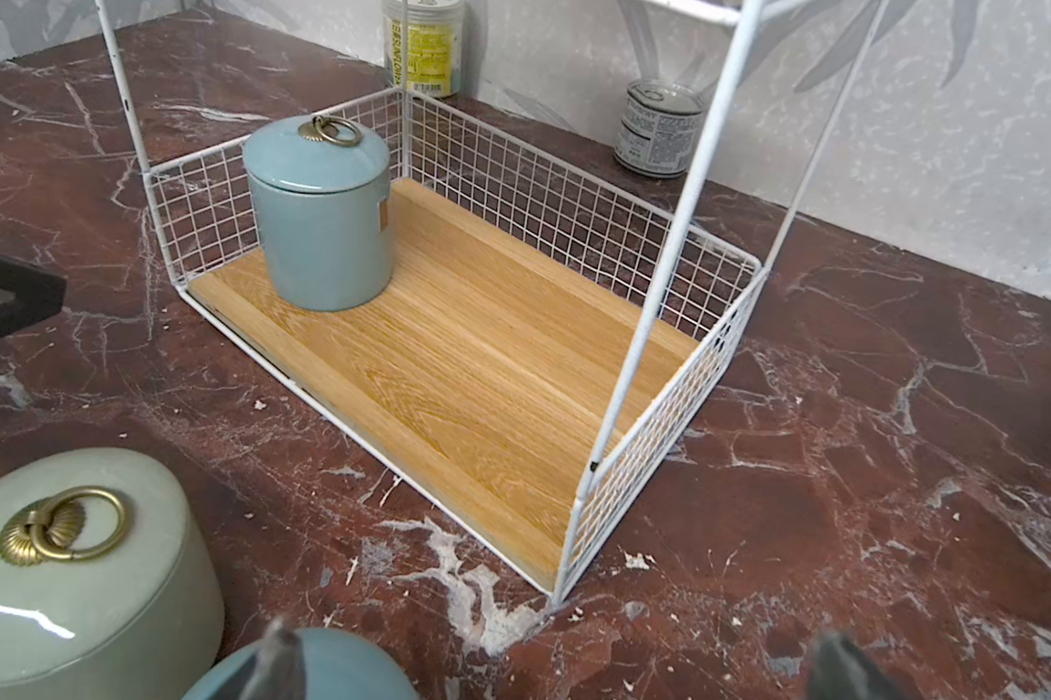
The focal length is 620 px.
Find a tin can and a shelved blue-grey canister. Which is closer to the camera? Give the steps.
Tin can: pixel (660, 116), depth: about 56.2 cm
Shelved blue-grey canister: pixel (312, 158), depth: about 34.1 cm
Compare the depths: 34.1 < 56.2
Answer: shelved blue-grey canister
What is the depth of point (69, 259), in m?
0.408
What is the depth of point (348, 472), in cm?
32.3
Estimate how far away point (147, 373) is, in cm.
35.0
